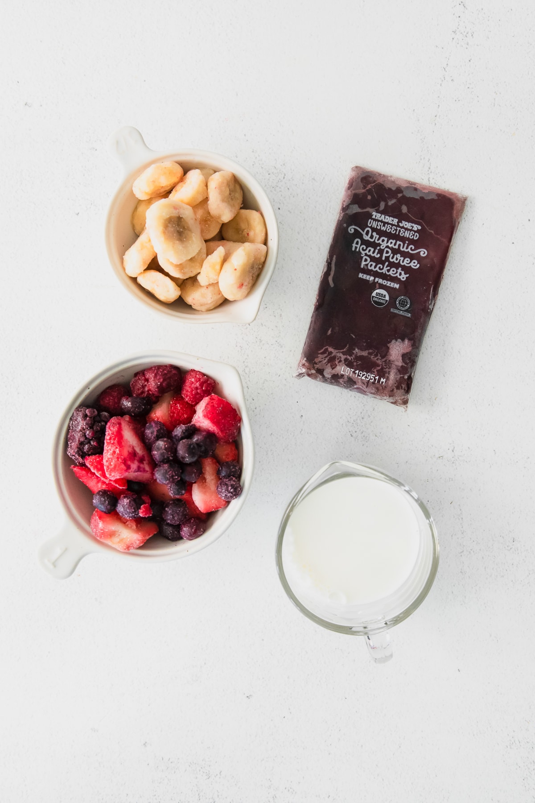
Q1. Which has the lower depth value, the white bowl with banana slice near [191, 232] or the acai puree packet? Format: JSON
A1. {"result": "white bowl with banana slice"}

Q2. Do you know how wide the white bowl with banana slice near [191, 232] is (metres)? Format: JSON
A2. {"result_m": 0.103}

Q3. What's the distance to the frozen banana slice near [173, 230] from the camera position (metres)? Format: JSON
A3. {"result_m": 0.416}

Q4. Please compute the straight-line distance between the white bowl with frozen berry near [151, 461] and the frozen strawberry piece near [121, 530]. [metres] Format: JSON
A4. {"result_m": 0.045}

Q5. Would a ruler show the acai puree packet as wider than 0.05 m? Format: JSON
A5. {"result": true}

